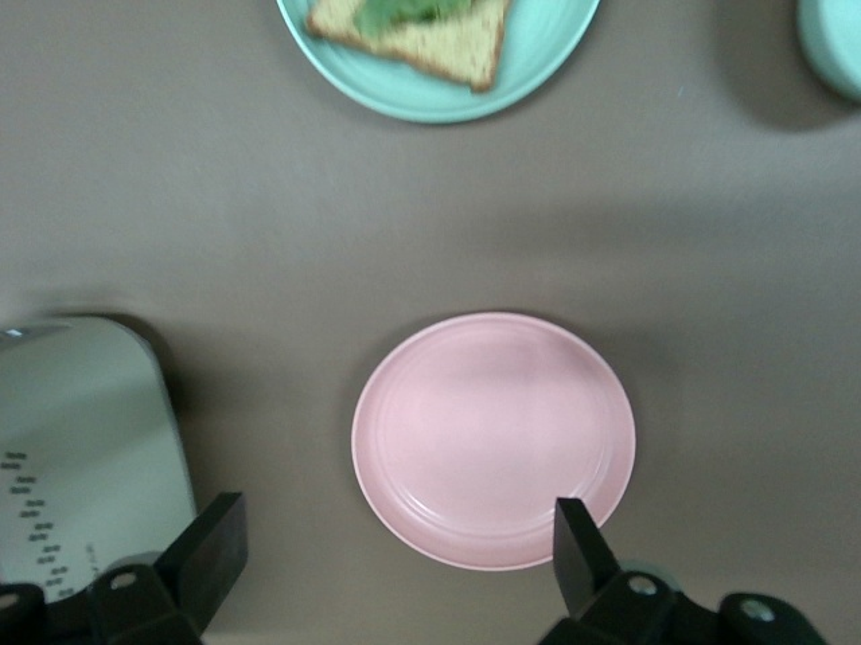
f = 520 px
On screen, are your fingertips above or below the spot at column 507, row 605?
The fingertips appear above the spot at column 507, row 605 in the photo.
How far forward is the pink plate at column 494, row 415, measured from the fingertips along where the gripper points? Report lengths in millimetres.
Estimated 219 mm.
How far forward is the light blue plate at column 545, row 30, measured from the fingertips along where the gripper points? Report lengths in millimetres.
Estimated 172 mm.
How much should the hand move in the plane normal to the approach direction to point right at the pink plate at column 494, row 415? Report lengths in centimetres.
It's 5.4 cm right and 2.2 cm down.
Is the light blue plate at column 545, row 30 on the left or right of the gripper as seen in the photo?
From what I can see, right.
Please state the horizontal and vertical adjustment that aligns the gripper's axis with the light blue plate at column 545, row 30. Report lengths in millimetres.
You'd move 77 mm right and 230 mm up.
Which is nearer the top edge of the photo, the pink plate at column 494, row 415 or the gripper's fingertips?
The pink plate at column 494, row 415 is nearer the top of the photo than the gripper's fingertips.
